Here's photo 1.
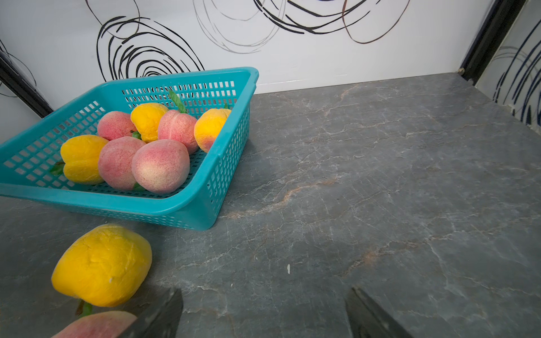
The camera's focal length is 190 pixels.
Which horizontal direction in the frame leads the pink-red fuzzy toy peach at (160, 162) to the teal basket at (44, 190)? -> left
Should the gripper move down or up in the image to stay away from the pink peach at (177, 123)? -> down
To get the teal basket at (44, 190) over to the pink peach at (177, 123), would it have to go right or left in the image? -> right
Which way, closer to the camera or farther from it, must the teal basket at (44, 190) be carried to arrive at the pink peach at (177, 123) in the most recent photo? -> farther
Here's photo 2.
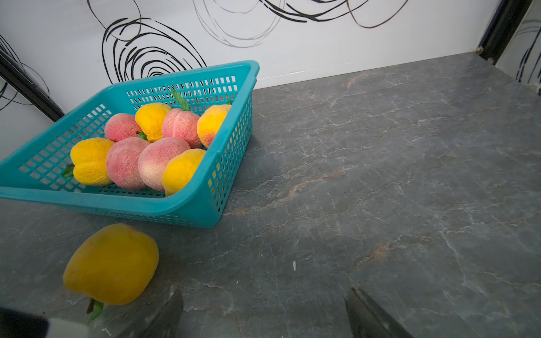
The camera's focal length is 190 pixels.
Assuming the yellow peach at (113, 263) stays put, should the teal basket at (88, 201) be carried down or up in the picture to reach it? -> down
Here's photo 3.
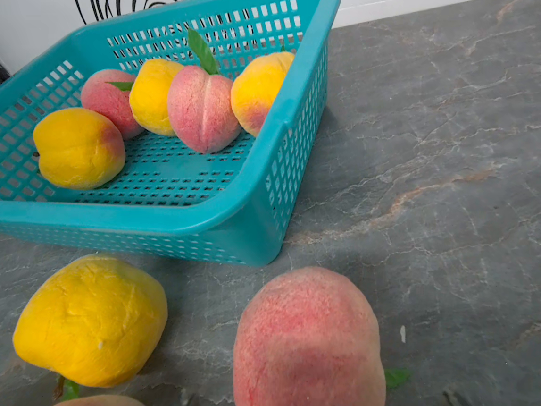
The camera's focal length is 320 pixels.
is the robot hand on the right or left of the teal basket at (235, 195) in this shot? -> right
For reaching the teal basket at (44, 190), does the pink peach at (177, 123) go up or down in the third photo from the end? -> down
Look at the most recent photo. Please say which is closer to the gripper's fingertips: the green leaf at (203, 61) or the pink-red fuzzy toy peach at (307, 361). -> the pink-red fuzzy toy peach
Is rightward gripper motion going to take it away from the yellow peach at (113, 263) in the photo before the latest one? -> yes
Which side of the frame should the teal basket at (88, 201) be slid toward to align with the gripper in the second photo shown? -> right
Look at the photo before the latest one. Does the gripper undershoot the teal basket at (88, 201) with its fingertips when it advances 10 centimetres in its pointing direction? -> no
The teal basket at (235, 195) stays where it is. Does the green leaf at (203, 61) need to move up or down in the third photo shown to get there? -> down
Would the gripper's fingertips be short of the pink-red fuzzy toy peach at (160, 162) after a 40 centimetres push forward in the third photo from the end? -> no
